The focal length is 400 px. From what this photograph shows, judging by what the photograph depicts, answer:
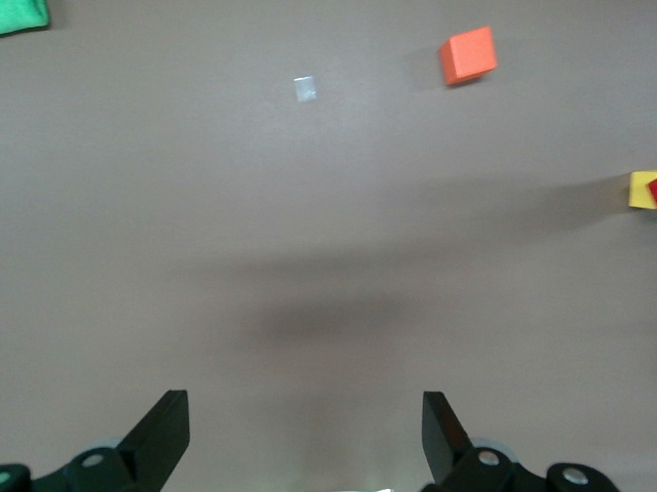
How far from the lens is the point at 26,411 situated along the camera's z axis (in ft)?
2.047

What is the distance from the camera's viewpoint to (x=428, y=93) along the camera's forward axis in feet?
1.752

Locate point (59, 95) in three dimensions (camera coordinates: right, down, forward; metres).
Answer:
(-0.366, -0.208, 0.528)

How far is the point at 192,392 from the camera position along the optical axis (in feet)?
2.035

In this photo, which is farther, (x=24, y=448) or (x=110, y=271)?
(x=24, y=448)

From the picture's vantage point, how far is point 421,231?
57.2cm

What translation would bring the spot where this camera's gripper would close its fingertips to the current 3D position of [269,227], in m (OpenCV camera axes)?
(-0.078, -0.096, 0.404)

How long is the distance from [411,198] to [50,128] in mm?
504

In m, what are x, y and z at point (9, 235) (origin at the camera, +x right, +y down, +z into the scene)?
(-0.462, -0.022, 0.566)

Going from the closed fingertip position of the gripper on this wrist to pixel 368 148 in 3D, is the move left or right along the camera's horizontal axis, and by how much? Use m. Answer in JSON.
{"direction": "right", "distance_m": 0.060}

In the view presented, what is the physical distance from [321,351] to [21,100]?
0.542 meters

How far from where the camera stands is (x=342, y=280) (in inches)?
23.05

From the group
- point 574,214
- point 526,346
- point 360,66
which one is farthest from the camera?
point 526,346

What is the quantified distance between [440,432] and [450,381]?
54.3 cm

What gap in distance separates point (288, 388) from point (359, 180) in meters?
0.338

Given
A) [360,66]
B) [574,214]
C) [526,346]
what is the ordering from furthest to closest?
[526,346] > [574,214] > [360,66]

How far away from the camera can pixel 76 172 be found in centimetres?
54.9

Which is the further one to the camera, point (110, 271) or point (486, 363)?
point (486, 363)

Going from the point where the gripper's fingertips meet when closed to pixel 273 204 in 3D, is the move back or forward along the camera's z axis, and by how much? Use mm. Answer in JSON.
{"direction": "forward", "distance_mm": 398}

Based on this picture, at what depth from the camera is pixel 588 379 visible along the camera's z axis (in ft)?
2.048

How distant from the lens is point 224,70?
0.525 m

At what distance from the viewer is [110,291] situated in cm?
58.5

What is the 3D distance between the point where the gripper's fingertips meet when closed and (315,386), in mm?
481

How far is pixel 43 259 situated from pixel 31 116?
20.0cm

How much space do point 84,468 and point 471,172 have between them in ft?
1.804

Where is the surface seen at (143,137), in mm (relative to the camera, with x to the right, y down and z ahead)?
(-258, -154, 541)

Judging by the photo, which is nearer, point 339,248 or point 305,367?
point 339,248
